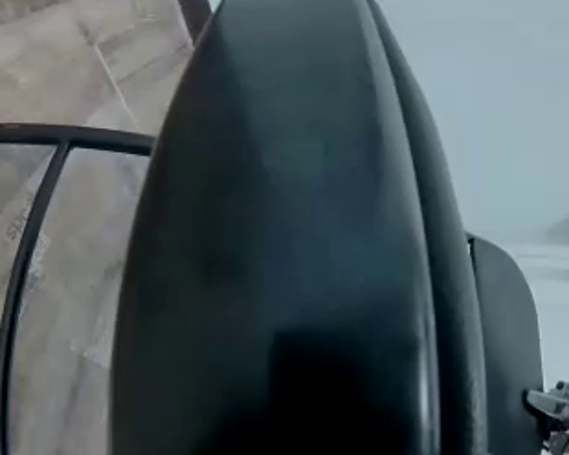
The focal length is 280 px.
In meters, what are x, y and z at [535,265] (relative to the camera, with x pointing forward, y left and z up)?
(0.873, -1.004, -0.083)

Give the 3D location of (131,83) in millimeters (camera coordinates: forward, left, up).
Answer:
(583, 331, 331)

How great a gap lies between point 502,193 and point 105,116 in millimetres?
1481

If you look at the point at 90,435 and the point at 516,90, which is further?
the point at 516,90

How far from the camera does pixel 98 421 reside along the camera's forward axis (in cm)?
34.3

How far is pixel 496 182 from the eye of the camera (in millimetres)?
1098

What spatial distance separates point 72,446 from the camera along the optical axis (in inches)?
10.98

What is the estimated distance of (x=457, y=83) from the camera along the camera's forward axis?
87.1 cm

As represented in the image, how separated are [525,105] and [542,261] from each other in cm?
62.3

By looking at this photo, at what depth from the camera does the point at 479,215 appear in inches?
48.65

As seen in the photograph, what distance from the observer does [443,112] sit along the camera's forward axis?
95.4 cm

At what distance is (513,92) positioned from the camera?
83.7cm

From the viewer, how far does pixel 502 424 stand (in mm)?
284

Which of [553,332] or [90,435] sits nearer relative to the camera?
[90,435]

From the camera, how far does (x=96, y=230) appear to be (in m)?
0.458

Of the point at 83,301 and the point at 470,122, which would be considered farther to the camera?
the point at 470,122

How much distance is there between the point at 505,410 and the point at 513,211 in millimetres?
1256

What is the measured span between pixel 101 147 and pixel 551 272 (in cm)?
140.0

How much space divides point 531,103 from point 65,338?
1.493 metres

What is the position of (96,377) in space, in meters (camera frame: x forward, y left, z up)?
(0.374, 0.326, -0.227)

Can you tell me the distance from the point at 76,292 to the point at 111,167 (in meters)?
0.248

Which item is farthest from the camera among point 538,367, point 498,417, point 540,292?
point 540,292

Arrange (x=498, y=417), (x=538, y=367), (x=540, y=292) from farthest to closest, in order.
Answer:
(x=540, y=292)
(x=538, y=367)
(x=498, y=417)
